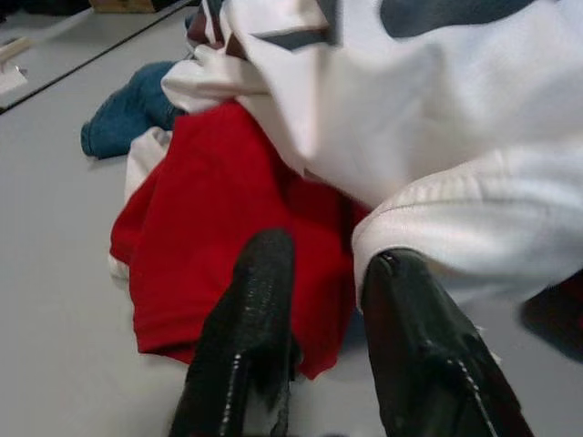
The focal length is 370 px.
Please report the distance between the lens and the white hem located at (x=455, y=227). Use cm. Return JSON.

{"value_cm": 9.4}

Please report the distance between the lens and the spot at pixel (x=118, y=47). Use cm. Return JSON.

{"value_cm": 56.1}

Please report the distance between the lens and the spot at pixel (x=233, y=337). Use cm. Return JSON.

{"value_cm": 6.0}

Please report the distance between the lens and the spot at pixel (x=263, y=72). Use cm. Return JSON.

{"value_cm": 15.1}

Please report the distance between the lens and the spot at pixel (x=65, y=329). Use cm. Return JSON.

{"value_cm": 23.3}

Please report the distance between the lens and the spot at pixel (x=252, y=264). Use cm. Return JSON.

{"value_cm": 7.6}

